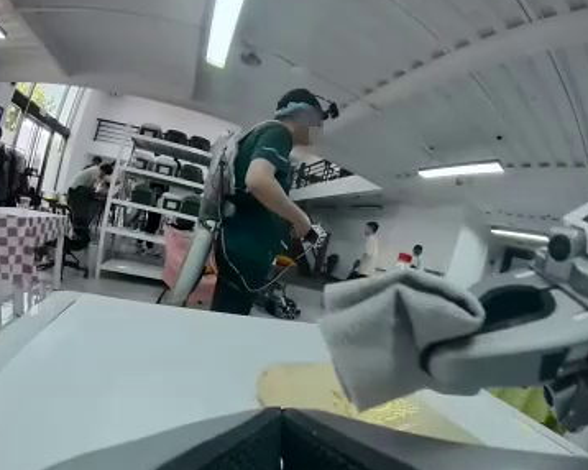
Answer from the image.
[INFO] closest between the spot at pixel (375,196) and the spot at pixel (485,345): the spot at pixel (485,345)
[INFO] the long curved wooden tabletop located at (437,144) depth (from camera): not visible
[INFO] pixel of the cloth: (391,339)
